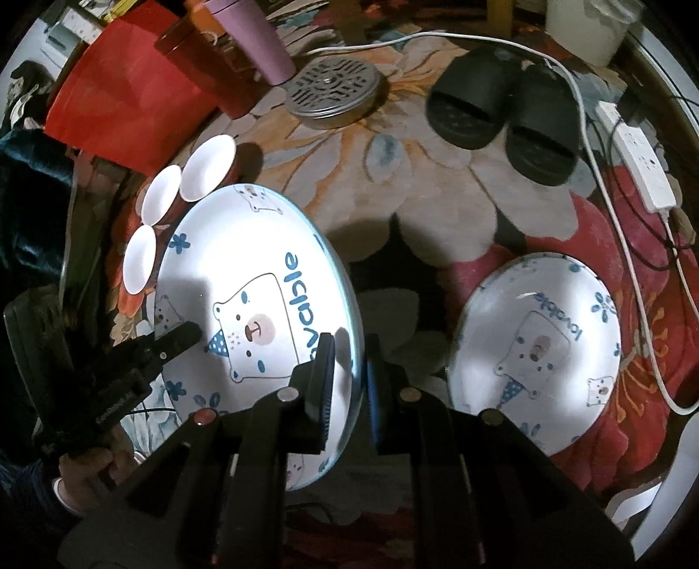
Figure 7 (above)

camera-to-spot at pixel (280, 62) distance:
336 mm
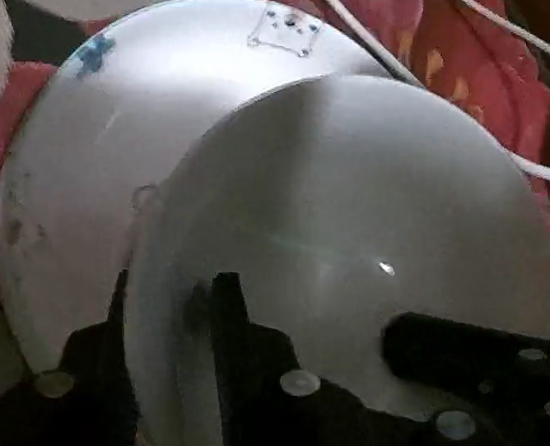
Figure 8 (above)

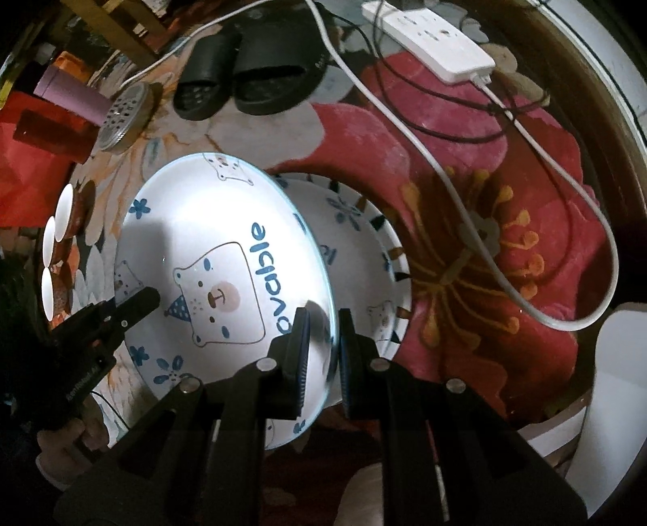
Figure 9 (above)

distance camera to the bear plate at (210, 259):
152 mm
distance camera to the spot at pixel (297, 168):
228 mm
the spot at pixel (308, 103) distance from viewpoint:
232 mm
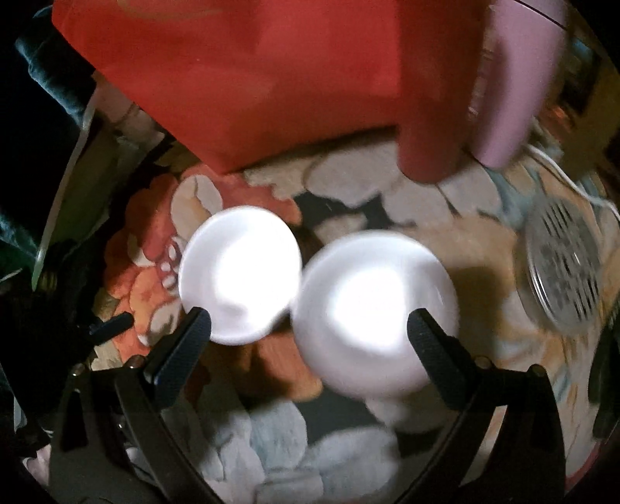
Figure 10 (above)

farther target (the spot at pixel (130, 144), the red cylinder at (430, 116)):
the spot at pixel (130, 144)
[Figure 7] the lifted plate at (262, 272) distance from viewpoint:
159 mm
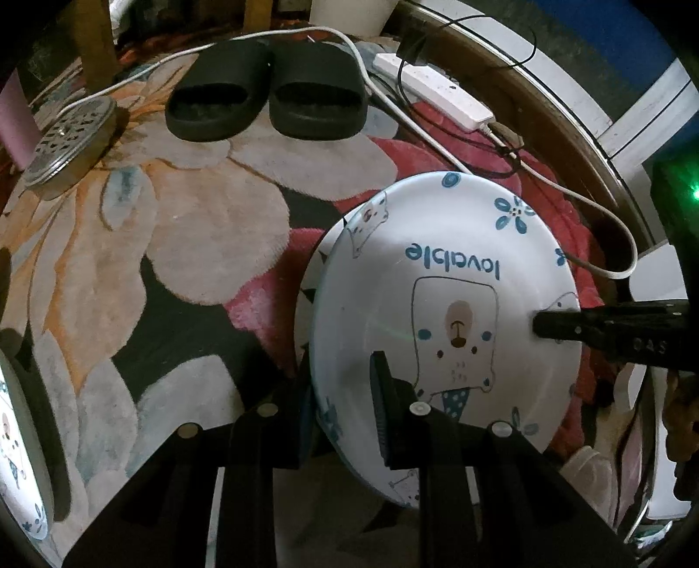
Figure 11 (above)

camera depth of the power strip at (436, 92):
266 mm
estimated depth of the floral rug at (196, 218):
165 mm
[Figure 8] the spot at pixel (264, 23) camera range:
202 mm
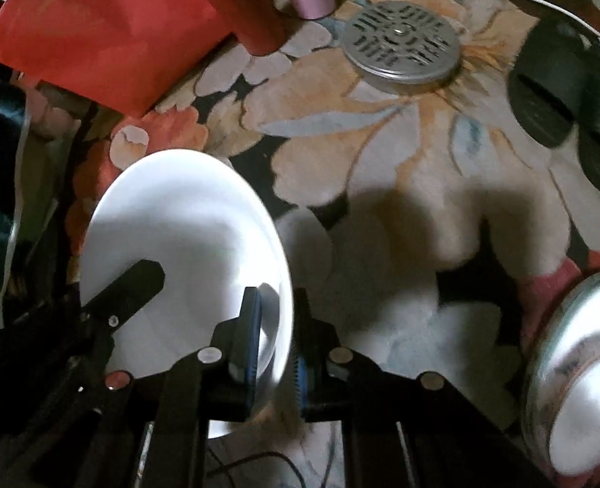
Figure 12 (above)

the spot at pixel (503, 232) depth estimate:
245 mm
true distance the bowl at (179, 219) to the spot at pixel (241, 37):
327 mm
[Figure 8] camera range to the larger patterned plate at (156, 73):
187 mm
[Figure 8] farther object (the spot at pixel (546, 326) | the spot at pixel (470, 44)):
the spot at pixel (470, 44)
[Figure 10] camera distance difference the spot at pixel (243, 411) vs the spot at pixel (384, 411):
27 mm
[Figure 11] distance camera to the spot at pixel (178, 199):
166 mm
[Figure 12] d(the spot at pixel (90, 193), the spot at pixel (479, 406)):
647 mm
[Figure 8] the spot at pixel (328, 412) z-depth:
77 mm
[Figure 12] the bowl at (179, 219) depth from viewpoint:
128 mm
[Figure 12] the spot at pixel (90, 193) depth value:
431 mm
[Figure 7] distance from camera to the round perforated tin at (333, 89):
296 mm
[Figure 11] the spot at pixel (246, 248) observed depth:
168 mm
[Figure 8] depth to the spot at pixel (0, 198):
140 mm
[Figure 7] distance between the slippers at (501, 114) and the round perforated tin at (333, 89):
219 mm
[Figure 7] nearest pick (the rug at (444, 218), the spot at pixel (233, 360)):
the spot at pixel (233, 360)
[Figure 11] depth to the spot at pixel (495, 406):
139 mm
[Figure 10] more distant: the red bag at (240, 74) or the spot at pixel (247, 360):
the spot at pixel (247, 360)
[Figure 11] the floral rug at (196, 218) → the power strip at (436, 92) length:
323 mm
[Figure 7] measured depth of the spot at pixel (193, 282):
183 mm
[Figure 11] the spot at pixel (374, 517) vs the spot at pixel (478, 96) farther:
the spot at pixel (478, 96)
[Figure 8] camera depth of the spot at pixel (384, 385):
139 mm
